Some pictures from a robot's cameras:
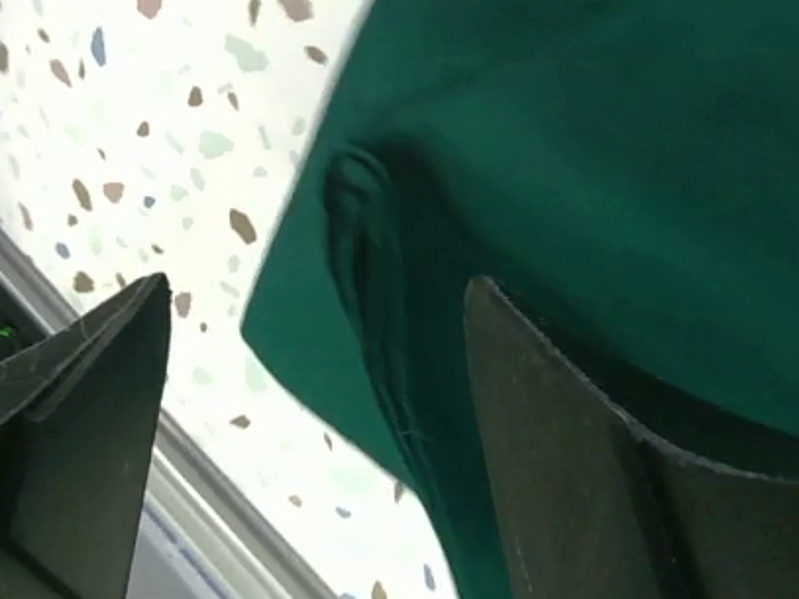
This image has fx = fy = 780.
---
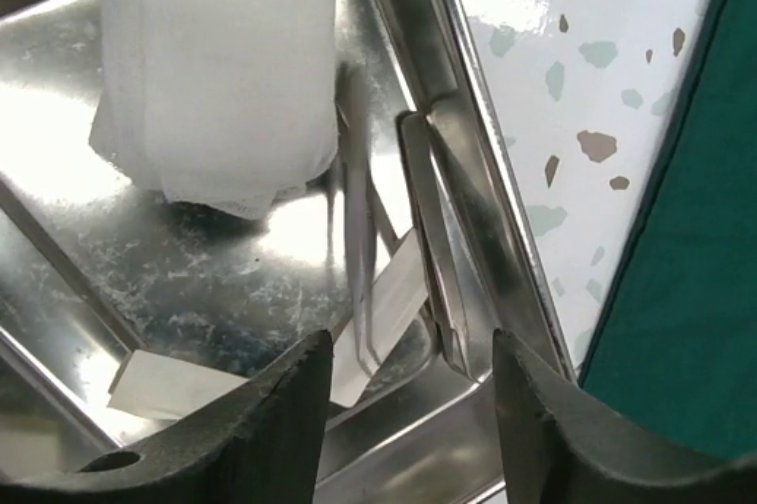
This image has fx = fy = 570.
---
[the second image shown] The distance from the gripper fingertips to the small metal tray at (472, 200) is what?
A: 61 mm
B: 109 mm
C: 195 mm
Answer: A
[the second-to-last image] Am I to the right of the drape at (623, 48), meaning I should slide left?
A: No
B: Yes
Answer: A
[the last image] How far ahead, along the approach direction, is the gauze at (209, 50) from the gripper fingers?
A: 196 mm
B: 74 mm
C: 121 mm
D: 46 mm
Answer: D
